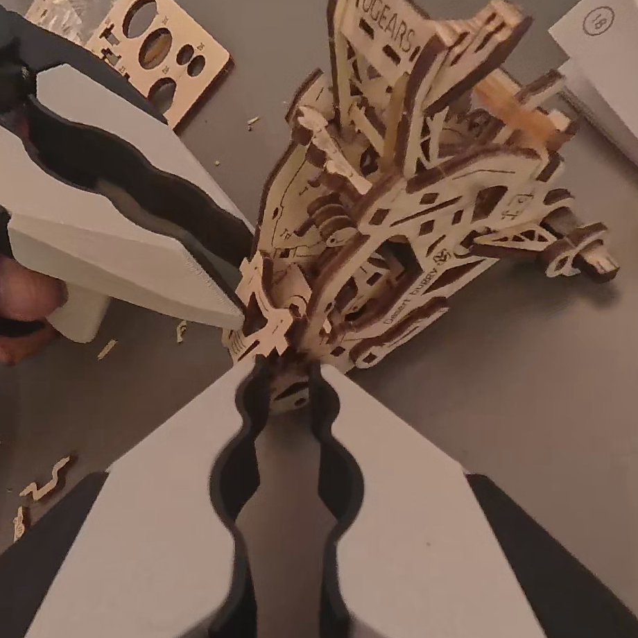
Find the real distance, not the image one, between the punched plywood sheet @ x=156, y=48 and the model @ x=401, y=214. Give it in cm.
21.7 cm
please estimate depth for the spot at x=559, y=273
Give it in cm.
14.1 cm
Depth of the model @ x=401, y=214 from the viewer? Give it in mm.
126 mm
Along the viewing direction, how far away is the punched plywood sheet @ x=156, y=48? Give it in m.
0.291 m
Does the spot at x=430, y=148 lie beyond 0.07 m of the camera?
yes
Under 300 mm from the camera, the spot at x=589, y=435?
yes
